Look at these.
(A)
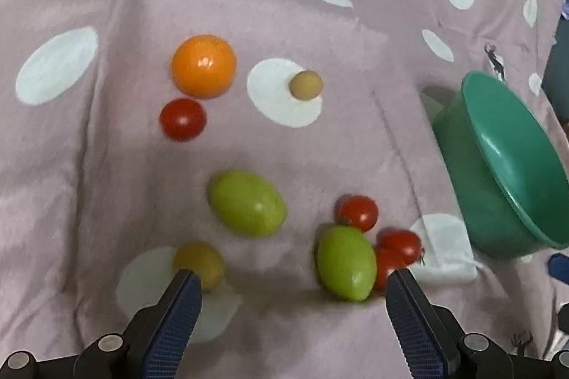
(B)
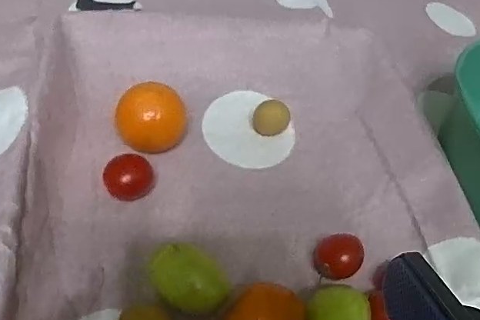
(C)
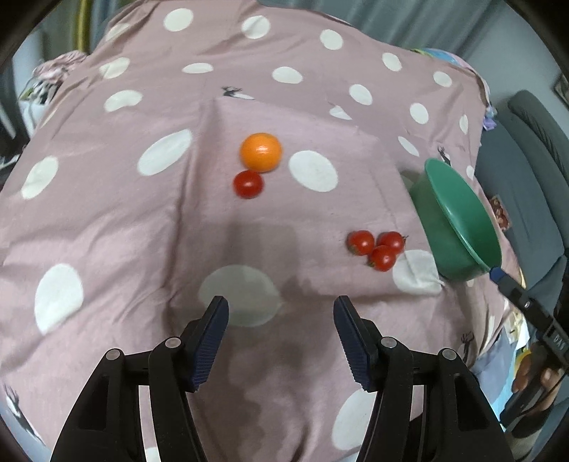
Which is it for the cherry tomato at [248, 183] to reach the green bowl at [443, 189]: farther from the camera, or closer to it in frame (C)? farther
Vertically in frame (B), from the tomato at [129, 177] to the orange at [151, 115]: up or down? up
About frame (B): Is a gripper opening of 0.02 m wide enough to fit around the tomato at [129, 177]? no
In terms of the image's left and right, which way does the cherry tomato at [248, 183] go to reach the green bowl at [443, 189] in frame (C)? right
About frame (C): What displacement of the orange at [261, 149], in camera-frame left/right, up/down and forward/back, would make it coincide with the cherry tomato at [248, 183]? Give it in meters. left 0.012, then down 0.040, then back 0.010
